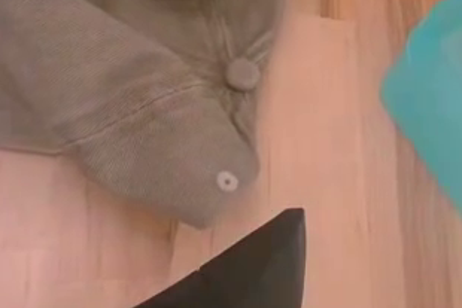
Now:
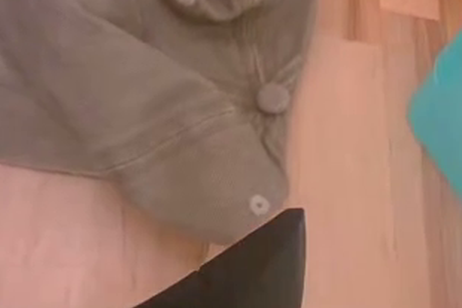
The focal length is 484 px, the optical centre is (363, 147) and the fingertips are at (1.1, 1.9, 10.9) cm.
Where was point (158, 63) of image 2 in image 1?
[120, 33]
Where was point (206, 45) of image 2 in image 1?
[171, 17]
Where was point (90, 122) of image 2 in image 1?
[46, 94]
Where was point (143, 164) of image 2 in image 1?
[105, 138]
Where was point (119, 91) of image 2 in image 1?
[77, 62]
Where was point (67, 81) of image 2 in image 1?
[19, 50]
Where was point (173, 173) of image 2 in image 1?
[137, 148]
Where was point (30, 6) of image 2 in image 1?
out of view
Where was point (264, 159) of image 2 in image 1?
[233, 136]
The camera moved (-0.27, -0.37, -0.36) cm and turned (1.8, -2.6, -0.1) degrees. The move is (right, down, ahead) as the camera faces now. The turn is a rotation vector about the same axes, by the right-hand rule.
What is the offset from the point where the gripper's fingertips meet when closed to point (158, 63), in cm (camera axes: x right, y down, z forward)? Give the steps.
Match in image 1: (120, 33)
Lens distortion: small
Corrected for the turn = (120, 33) rotated by (-1.8, 2.6, 0.1) degrees = (149, 51)
Shift in y = 51 - 63 = -12 px
Pixels from centre = 51 - 147 = -96 px
Depth = (focal length * move down - pixels from centre * move ahead) / shift = (484 * (-0.37) - (-96) * (-0.36)) / (-12) = (-179.08 - 34.56) / (-12) = -213.64 / (-12) = 17.8 cm
Right of the camera = (x - centre x) * depth / focal length = (158 - 363) * 17.8 / 484 = -7.5 cm
Down from the camera = (y - centre y) * depth / focal length = (63 - 147) * 17.8 / 484 = -3.1 cm
Offset = (right, down, depth) - fingertips = (-7.5, -3.1, 17.8) - (1.1, 1.9, 10.9) = (-8.6, -5.0, 6.9) cm
Between the fingers? no
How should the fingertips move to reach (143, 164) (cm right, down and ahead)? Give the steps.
Match in image 1: (105, 138)
Lens distortion: small, but the shift is too small to rely on once the turn is undone
Depth by eye ~ 17.2 cm
Right of the camera = (x - centre x) * depth / focal length = (143 - 363) * 17.2 / 484 = -7.8 cm
Down from the camera = (y - centre y) * depth / focal length = (164 - 147) * 17.2 / 484 = 0.6 cm
Offset = (right, down, depth) - fingertips = (-7.8, 0.6, 17.2) - (1.1, 1.9, 10.9) = (-8.9, -1.3, 6.3) cm
Between the fingers? no
